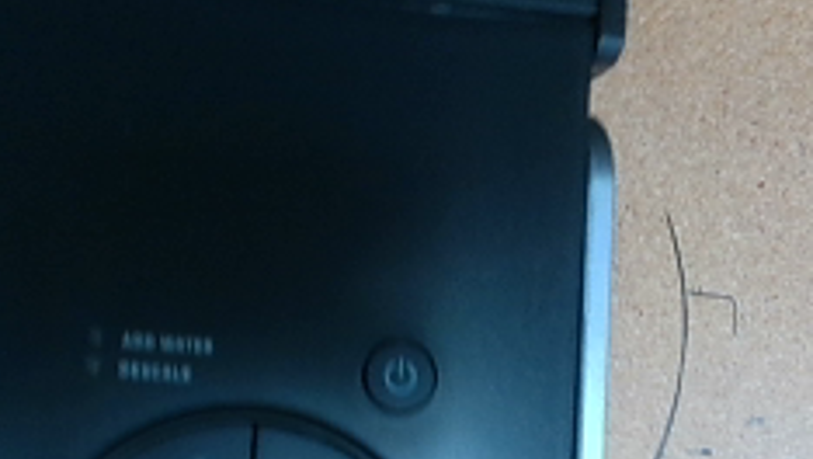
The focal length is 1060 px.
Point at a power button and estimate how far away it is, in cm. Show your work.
Location: (401, 377)
Edge pixels: (366, 377), (436, 377)
Span in pixels = 436 - 366 = 70 px
Real span ≈ 1.2 cm
Distance from the camera = focal length * real span / span in pixels = 1060 * 1.2 / 70 = 18.2 cm
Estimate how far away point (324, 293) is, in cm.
17.6
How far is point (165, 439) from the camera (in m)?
0.170
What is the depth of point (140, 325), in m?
0.172
